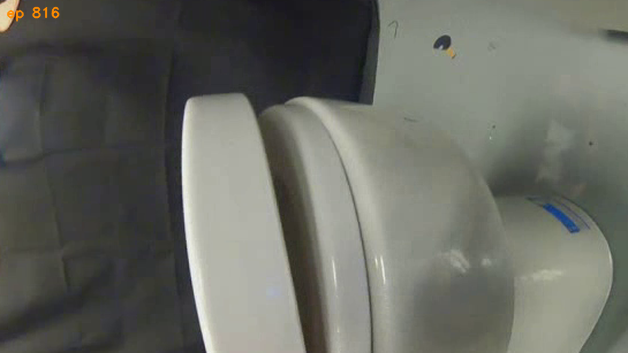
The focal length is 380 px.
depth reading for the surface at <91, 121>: 890 mm
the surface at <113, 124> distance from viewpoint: 909 mm
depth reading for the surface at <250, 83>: 974 mm
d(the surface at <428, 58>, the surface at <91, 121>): 833 mm
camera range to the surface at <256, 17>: 940 mm
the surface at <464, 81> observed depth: 576 mm
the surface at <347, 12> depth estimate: 997 mm
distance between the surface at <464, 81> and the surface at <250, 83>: 577 mm
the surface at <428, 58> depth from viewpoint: 671 mm
